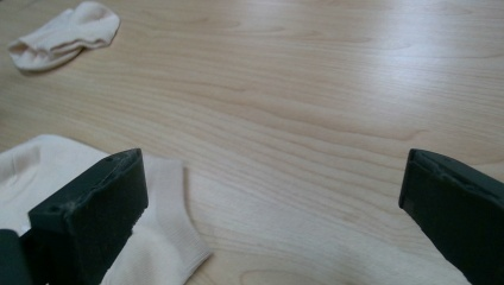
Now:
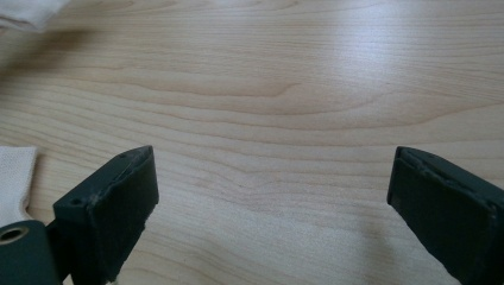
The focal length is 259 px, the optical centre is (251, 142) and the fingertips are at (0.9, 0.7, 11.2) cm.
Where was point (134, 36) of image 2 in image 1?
[249, 58]
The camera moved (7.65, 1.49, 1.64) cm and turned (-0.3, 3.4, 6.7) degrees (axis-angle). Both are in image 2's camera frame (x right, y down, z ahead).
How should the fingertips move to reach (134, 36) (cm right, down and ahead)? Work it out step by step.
Same point in image 1: (249, 58)
Lens distortion: small
Corrected for the turn = (249, 58) rotated by (0.3, -3.4, -6.7) degrees = (224, 58)
Shift in x = 224 - 134 = 90 px
Pixels from centre = 224 - 251 = -27 px
Depth = (focal length · move right - pixels from centre · move ahead) / shift = (259 · 7.65 - (-27) · 1.64) / 90 = (1981.35 - (-44.28)) / 90 = 2025.63 / 90 = 22.5 cm
Right of the camera ≈ -10.2 cm
Down from the camera ≈ -9.3 cm
Offset = (right, down, depth) - fingertips = (-10.2, -9.3, 22.5) - (0.9, 0.7, 11.2) = (-11.1, -10.0, 11.3) cm
Between the fingers? no
